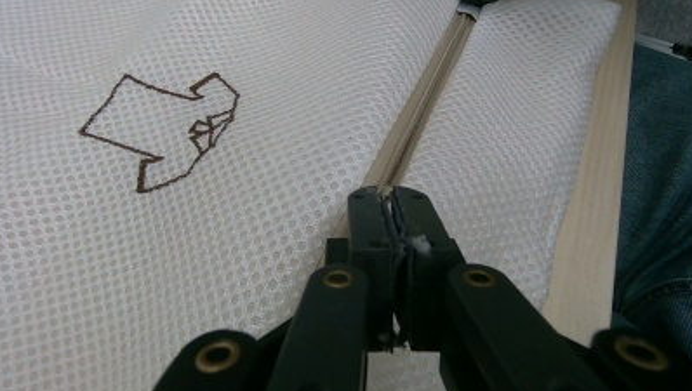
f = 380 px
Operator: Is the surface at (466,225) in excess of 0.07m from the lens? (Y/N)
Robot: Y
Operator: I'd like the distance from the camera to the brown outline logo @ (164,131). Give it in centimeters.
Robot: 16.4
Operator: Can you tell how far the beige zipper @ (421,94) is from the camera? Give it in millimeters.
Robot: 171
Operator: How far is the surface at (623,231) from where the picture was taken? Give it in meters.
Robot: 0.232
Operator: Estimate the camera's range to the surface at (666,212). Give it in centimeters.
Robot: 22.3
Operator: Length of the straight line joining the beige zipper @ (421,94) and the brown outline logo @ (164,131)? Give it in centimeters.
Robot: 11.5
